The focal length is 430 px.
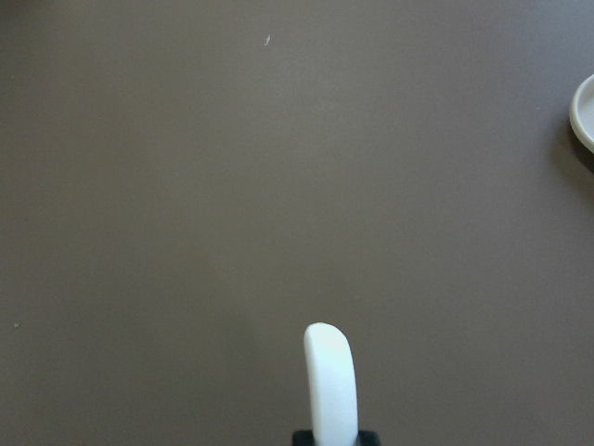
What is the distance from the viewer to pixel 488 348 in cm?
25.3

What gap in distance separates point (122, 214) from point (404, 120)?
0.213 metres

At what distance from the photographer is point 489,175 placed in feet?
0.934

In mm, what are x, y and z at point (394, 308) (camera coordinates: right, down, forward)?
(61, 54, 266)

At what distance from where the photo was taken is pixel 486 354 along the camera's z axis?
252mm

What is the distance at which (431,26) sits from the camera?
0.325 m

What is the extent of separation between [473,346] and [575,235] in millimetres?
95

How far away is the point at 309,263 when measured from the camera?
28.2 centimetres

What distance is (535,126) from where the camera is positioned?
0.955 ft

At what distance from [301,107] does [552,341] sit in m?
0.224

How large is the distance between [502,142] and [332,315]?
6.45 inches

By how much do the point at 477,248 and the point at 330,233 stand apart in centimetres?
9.3

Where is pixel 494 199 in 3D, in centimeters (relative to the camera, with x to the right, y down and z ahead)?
(12.9, -1.4, 27.9)

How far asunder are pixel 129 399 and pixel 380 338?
162 millimetres

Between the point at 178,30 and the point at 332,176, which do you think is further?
the point at 178,30

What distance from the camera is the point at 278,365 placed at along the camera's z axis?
26.5cm

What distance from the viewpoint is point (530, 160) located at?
0.932ft

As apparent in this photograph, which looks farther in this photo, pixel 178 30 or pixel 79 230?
pixel 178 30

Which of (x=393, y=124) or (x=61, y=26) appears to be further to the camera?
(x=61, y=26)

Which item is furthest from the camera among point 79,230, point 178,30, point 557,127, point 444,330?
point 178,30

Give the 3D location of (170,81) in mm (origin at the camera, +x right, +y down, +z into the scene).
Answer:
(-101, -111, 339)

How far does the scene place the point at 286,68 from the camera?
330 mm

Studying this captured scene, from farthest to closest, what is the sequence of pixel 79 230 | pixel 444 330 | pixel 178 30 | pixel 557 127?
pixel 178 30 > pixel 79 230 > pixel 557 127 > pixel 444 330
